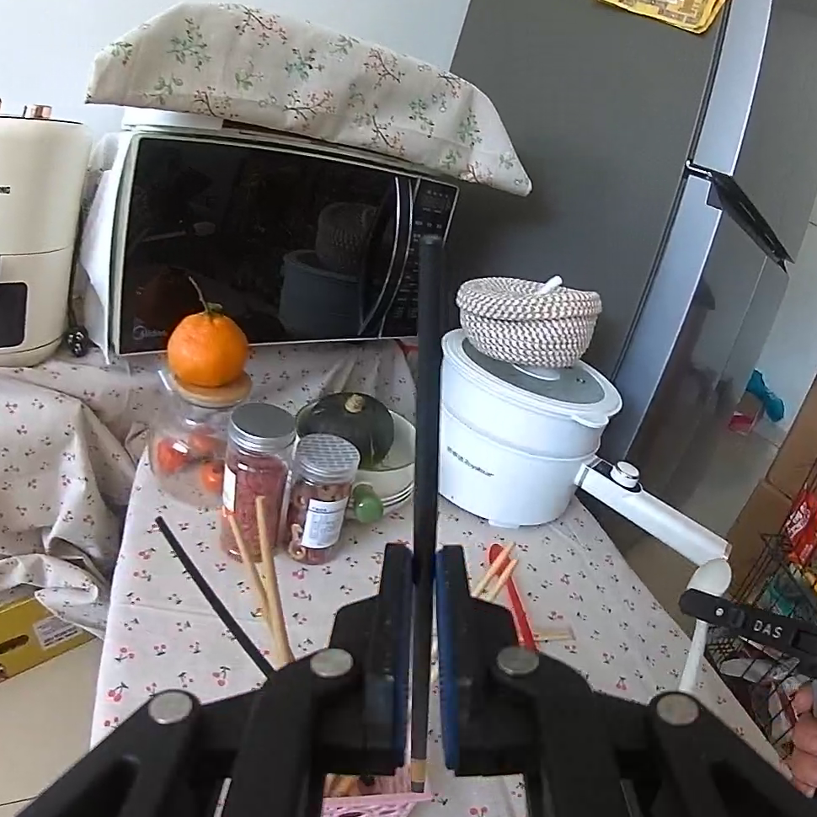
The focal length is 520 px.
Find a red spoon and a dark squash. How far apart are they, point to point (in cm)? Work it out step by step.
Red spoon: at (493, 552), depth ≈ 56.8 cm
Dark squash: at (353, 415), depth ≈ 55.5 cm
Offset across the image ≈ 21.8 cm
Depth offset = 56.8 − 55.5 = 1.3 cm
Total distance = √(offset across the image² + depth offset²) = √(21.8² + 1.3²) = 21.8 cm
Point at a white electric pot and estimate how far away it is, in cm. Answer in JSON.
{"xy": [521, 435], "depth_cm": 55.3}
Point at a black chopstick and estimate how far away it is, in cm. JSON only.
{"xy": [222, 609], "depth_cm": 40.5}
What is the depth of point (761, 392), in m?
2.226
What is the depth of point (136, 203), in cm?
42.0
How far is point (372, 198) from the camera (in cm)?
59.9
